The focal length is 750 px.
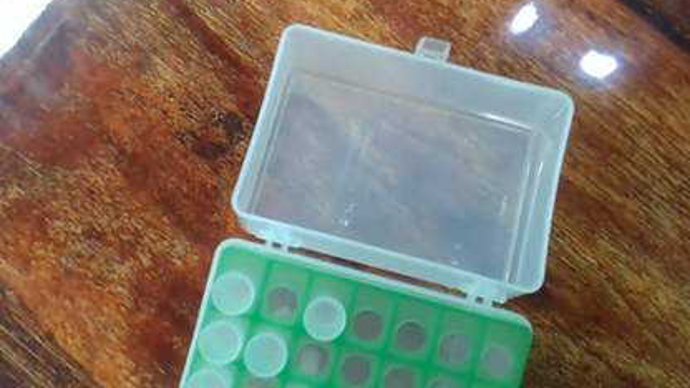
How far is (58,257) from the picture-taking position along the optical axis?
41.4 cm

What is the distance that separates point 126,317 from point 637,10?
332 mm

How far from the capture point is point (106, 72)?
419 millimetres

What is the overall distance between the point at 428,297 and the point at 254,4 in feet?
0.72

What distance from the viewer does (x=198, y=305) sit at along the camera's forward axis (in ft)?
1.36

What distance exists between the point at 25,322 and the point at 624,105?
35.4cm

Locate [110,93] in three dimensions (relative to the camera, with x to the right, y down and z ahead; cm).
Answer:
(-13.2, -5.6, 41.8)

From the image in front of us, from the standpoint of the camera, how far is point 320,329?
275 millimetres

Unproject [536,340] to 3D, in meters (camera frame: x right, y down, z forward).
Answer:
(0.106, 0.081, 0.417)

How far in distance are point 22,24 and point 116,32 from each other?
5.3 centimetres

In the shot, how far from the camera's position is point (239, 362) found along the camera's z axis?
0.27 m

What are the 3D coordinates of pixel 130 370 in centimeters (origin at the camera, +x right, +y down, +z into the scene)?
(-11.9, 9.8, 41.2)

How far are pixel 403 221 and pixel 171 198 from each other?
0.13 meters

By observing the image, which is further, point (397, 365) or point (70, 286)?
point (70, 286)

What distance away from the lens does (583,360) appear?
417 mm

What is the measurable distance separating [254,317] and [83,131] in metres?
0.20

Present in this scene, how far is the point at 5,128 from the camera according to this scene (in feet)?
1.36

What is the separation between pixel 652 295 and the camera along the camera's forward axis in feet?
1.38

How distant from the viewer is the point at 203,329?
275 mm

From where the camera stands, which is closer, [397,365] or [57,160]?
[397,365]
